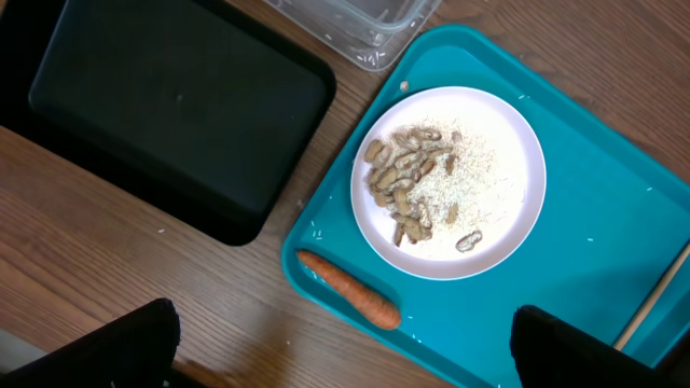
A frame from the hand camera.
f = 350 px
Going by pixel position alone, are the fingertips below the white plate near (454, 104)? Yes.
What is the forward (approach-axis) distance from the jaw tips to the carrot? 19.6 cm.
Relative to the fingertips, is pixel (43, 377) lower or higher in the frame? Lower.
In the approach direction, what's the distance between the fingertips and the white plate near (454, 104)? 26.6 cm.
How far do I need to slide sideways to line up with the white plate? Right: 10.2 cm.
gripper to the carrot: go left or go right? Right.
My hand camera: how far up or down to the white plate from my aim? Up: 0.4 cm.
